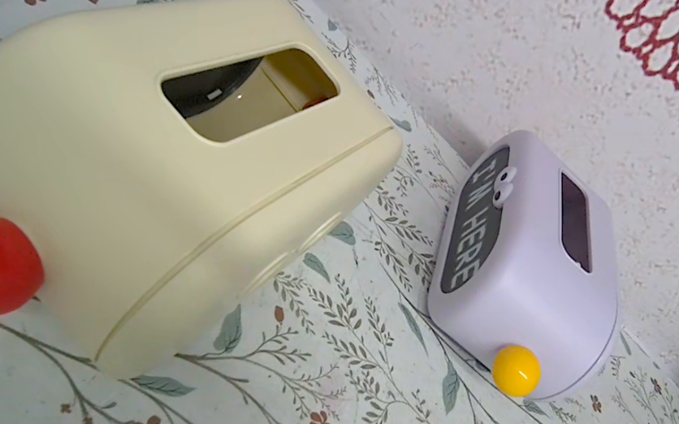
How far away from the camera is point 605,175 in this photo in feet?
1.72

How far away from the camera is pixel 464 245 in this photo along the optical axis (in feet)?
1.25

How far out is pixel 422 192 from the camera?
465 millimetres

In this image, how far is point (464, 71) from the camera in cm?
53.6

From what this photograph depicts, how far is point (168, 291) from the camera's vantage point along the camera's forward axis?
18.8cm

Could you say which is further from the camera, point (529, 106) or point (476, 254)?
point (529, 106)

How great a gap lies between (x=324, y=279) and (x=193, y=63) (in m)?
0.15

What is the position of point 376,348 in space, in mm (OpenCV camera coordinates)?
(24, 81, 335)

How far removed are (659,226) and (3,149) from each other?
0.55 metres

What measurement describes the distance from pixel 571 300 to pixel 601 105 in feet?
0.84

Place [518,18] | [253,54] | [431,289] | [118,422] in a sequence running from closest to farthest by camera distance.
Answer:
[118,422]
[253,54]
[431,289]
[518,18]

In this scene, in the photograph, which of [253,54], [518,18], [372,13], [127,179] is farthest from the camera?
[372,13]

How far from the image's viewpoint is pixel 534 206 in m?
0.35

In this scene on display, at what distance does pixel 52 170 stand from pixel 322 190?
0.307ft

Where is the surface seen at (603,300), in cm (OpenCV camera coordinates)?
(16.9, 5.3, 32.5)

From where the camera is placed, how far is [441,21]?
0.52 meters

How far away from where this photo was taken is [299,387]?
11.43 inches

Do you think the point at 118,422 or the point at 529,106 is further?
the point at 529,106

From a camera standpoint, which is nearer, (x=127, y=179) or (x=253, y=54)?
(x=127, y=179)

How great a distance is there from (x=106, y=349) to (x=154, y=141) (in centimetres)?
6.8

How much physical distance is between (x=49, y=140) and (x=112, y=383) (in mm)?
102

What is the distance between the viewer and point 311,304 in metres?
0.33

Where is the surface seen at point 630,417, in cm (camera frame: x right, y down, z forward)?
(27.4, 18.1, 46.1)
